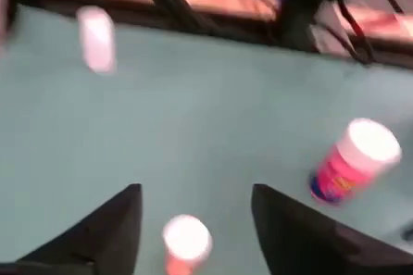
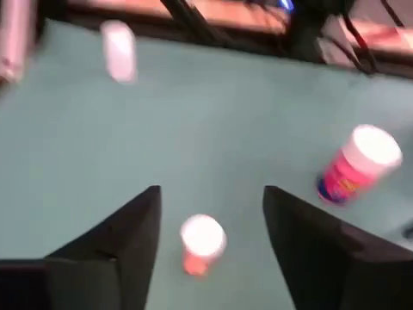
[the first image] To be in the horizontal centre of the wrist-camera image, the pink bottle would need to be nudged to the left.
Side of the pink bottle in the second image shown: right.
